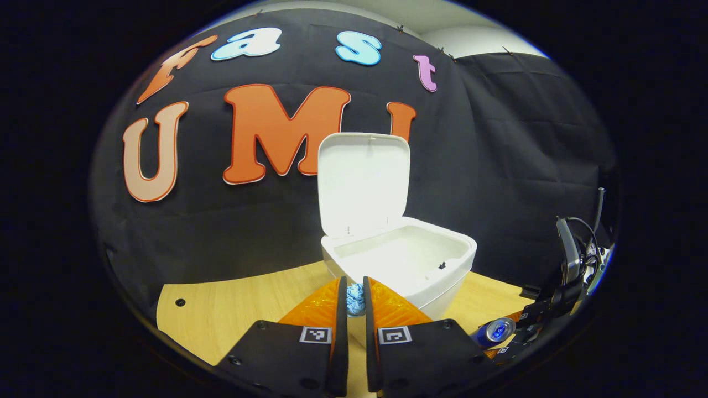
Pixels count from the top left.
1. Tell me the distance between the camera and pixel (x=232, y=97). A rough figure will do.
Pixel (x=232, y=97) sits about 0.28 metres away.
2. Tell me how far into the scene the crumpled paper located at (x=354, y=298) sits, measured from the camera. A rough figure will do.
0.12 metres or so.
3. How far is pixel (x=218, y=243) from me, looking through this camera? A rough figure will do.
Pixel (x=218, y=243) sits about 0.40 metres away.
4. How far into the scene is pixel (x=409, y=137), counting from the camera? A rough figure will do.
0.66 metres from the camera.
